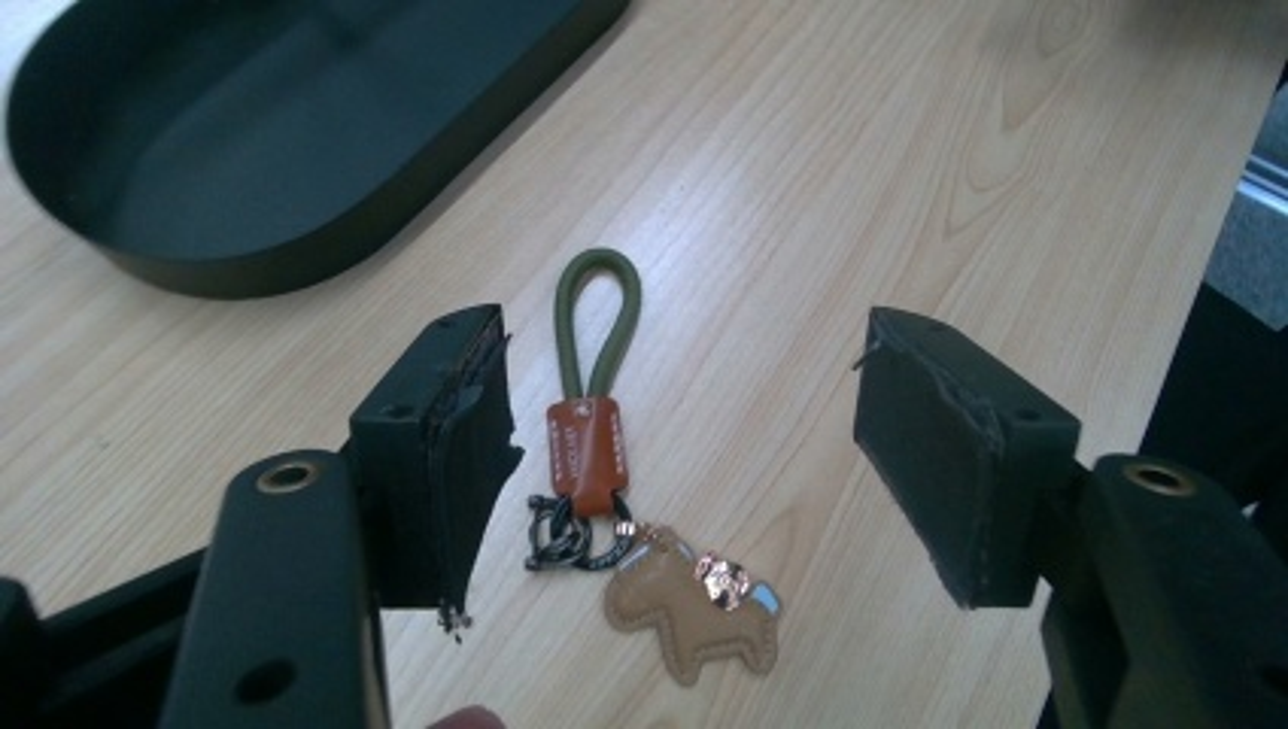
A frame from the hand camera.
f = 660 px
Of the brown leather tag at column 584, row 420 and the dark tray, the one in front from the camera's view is the brown leather tag.
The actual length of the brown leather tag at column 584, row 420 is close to 4cm.
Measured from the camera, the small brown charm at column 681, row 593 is 21cm away.
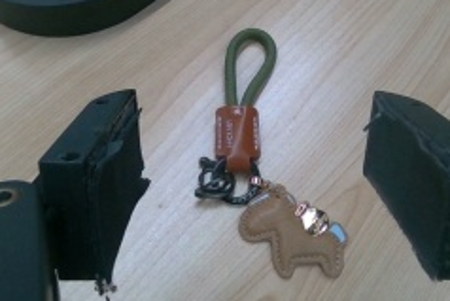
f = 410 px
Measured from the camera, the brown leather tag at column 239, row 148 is 23cm away.
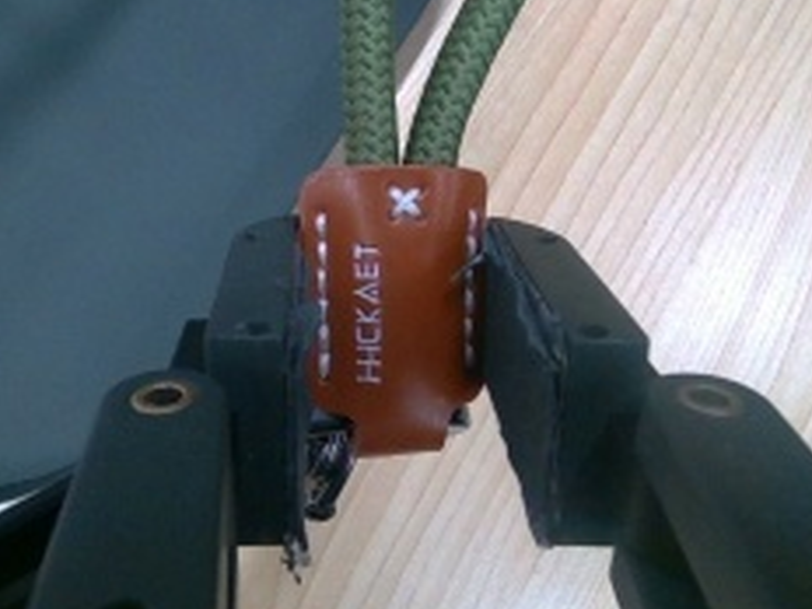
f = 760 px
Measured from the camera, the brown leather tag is 10cm away.
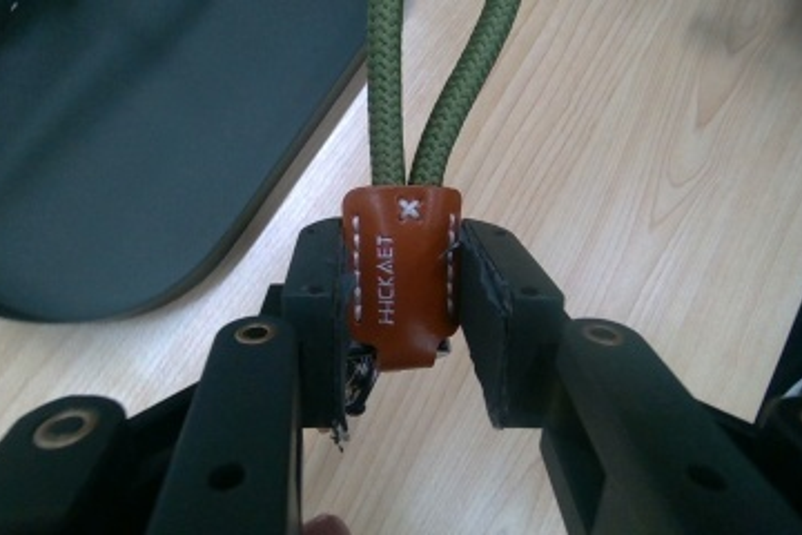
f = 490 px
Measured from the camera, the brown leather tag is 9cm away.
